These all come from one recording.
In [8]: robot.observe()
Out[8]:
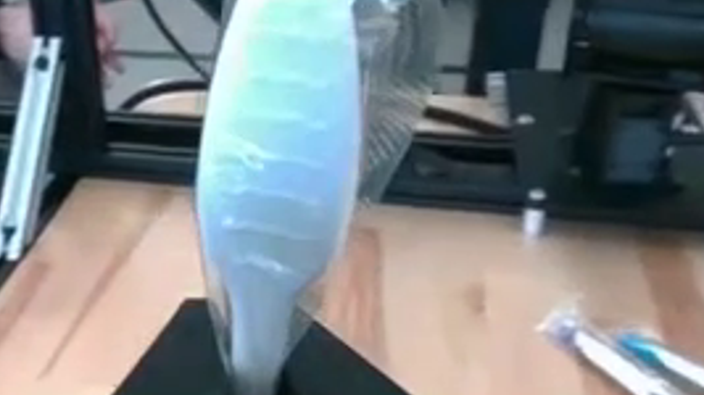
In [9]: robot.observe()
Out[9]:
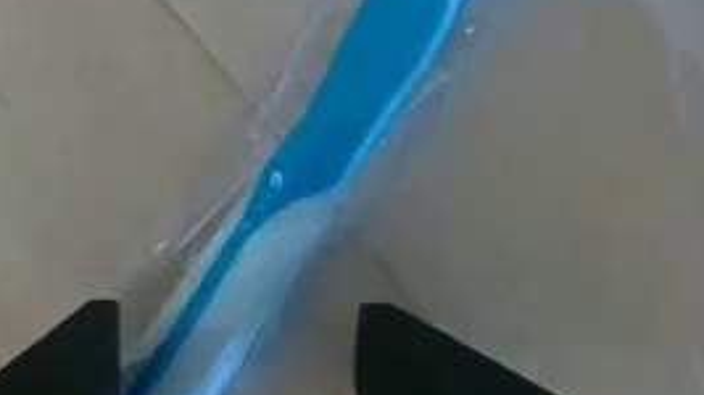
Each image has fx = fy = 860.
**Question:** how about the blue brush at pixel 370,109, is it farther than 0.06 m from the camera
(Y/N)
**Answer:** Y

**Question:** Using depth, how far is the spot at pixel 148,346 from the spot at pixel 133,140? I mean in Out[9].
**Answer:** ~0.027 m

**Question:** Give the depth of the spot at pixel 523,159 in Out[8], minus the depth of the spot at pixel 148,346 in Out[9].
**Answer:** 0.480 m

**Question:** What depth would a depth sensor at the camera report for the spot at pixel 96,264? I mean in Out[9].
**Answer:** ~0.109 m

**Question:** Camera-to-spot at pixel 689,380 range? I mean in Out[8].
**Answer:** ~0.454 m

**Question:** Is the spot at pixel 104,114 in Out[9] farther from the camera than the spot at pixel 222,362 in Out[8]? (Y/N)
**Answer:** Y

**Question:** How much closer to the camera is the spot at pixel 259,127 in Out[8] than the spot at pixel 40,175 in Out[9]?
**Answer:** 0.029 m

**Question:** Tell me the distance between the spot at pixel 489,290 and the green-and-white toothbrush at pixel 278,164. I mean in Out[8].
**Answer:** ~0.441 m

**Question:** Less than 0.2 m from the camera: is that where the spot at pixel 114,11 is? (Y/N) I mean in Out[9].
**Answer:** Y

